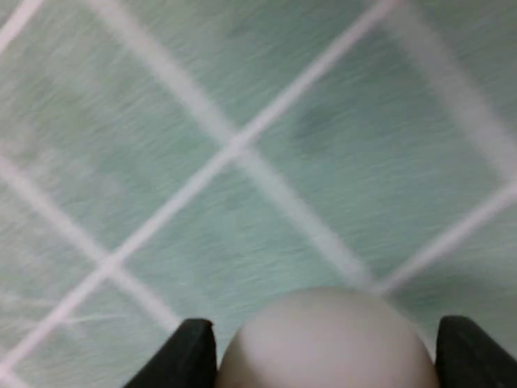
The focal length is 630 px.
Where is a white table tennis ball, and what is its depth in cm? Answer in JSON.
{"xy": [328, 380], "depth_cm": 9.1}
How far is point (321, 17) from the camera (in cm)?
11.9
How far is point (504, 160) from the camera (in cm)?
12.7
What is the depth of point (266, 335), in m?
0.096
